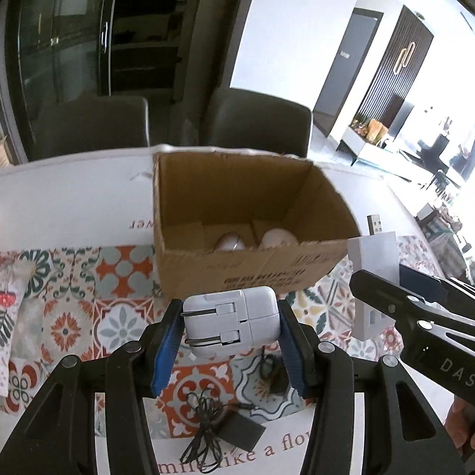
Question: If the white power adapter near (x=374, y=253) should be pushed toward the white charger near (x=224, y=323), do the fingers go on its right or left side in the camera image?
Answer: Right

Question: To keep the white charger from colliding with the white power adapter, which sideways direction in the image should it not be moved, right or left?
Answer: Right

